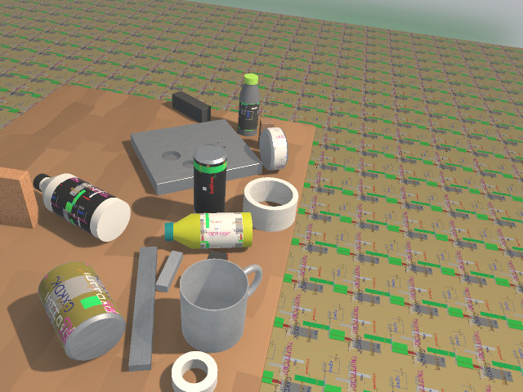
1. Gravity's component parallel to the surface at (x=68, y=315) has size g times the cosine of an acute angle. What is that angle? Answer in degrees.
55
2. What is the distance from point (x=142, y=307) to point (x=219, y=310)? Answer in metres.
0.141
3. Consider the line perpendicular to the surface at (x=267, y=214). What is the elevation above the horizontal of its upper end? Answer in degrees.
0
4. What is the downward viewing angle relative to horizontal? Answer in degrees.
37
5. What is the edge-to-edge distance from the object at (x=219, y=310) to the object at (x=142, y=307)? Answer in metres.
0.037
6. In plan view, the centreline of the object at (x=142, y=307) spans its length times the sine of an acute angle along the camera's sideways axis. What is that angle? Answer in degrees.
12
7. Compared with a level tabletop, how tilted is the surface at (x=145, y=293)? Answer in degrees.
0
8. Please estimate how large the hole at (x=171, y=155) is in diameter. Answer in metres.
0.037
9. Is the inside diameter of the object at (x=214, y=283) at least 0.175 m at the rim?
nope
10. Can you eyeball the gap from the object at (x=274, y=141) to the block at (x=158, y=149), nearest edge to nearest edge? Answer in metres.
0.010
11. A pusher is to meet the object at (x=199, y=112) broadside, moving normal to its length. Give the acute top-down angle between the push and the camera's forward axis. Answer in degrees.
43
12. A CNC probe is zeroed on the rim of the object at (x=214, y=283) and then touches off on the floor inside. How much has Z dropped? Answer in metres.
0.079
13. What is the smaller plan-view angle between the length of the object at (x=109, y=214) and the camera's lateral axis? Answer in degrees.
32
